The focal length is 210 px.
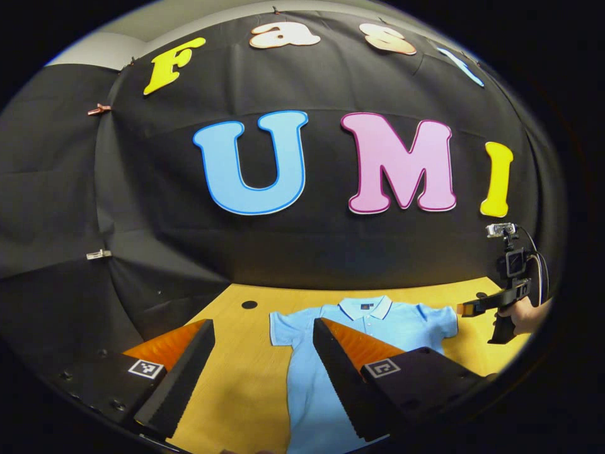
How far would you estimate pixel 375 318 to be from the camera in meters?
0.497

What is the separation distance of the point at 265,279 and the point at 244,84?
0.756 metres

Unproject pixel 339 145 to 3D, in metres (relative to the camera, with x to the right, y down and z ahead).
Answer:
(0.106, -0.240, 0.495)

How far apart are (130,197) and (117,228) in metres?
0.149

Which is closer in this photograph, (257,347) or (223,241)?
(257,347)

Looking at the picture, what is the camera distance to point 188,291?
67.4 cm

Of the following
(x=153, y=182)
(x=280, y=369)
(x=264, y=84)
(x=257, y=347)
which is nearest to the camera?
(x=280, y=369)

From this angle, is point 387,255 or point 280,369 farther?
point 387,255

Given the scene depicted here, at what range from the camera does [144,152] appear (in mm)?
540

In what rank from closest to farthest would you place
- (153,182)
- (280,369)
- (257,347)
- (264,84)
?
1. (280,369)
2. (257,347)
3. (264,84)
4. (153,182)

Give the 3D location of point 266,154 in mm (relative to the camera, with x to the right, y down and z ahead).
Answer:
(-90, -222, 514)

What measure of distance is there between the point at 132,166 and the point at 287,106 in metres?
0.631

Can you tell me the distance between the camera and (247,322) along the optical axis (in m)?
0.499

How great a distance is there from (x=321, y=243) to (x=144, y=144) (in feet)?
2.494

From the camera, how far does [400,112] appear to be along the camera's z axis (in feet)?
1.488

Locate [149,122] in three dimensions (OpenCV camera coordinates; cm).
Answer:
(-55.5, -47.1, 51.1)

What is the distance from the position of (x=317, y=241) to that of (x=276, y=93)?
0.512m

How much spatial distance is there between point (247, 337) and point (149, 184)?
0.666 metres

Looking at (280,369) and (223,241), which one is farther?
(223,241)

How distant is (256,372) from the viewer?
0.312 m

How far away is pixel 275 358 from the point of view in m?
0.362

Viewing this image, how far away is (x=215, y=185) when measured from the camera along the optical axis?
0.547m

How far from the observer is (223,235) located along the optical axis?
24.12 inches
